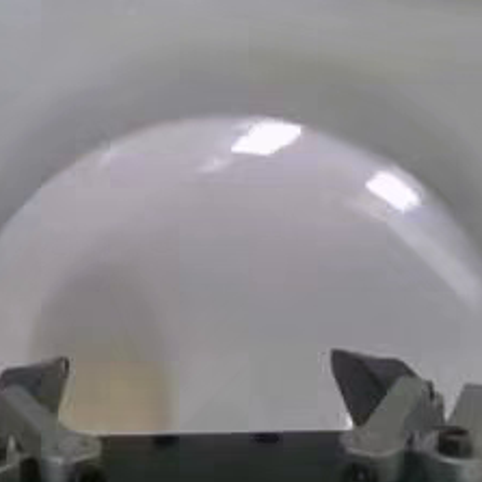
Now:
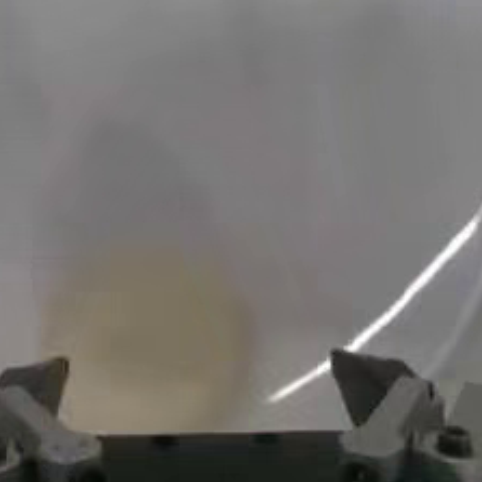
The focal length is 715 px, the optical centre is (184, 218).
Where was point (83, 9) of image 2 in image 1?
[212, 323]
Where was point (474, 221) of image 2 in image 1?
out of view
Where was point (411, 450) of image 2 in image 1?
on the gripper
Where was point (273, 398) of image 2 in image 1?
out of view
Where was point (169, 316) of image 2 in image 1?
out of view
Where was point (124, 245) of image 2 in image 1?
out of view
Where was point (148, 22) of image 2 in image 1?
[257, 340]
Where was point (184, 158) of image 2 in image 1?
hidden
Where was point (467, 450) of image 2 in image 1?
on the gripper
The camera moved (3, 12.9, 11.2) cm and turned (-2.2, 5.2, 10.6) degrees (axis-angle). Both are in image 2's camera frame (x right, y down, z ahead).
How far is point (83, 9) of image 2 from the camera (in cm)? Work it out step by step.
Match in image 1: (212, 323)
Lens distortion: small
Without the rotation = (212, 323) rotated by (2.2, -5.2, -10.6) degrees = (164, 294)
Disparity in y = 294 - 9 = 285 px
Pixels from centre = 294 - 218 = 76 px
Depth = (focal length · move down - pixels from centre · move ahead) / disparity = (715 · 12.9 - 76 · 11.2) / 285 = (9223.5 - 851.2) / 285 = 8372.3 / 285 = 29.4 cm
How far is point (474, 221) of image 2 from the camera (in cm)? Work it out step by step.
Match in image 1: out of view, so can't triangulate
Depth by eye ≈ 29.0 cm
